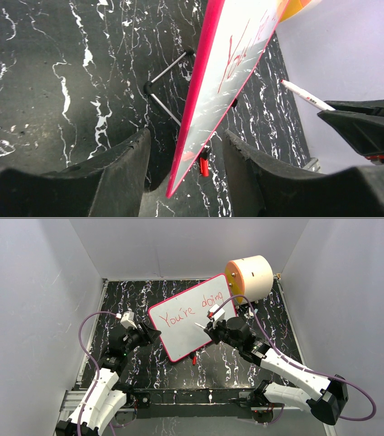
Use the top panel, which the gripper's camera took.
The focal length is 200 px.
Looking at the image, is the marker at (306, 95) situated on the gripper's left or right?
Right for the marker at (306, 95).

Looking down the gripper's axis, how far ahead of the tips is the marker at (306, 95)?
3.7 inches.

